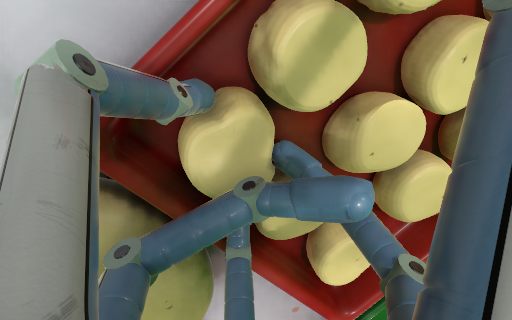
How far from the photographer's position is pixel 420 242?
0.861 ft

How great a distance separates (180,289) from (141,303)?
0.083 m

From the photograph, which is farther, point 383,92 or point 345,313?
point 345,313

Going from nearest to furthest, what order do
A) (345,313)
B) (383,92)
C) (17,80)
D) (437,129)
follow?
(17,80), (383,92), (437,129), (345,313)

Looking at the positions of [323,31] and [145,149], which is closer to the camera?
[323,31]

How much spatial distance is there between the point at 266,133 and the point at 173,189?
5.4 cm

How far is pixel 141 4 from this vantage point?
0.146 metres

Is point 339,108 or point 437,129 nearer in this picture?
point 339,108

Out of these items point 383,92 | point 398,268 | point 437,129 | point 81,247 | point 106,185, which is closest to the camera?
point 81,247

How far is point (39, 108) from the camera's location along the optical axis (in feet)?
0.199

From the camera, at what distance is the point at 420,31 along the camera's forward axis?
18.8 cm

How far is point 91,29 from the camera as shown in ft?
0.476

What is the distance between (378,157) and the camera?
7.30 inches

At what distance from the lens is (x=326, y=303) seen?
0.827 feet

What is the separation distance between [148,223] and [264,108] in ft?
0.263

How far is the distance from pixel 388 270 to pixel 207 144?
9.0cm

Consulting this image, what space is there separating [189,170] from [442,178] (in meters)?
0.159

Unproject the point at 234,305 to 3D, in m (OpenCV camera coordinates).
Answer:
(-0.010, 0.065, 0.151)

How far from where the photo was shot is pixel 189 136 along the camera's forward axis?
6.07 inches

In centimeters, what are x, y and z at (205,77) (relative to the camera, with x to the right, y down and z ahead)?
(-2.5, -4.1, 16.7)

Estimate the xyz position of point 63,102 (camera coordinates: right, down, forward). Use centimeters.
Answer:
(-3.6, -1.1, 6.3)

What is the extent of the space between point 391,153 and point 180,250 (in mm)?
129

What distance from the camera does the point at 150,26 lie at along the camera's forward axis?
15.1 centimetres
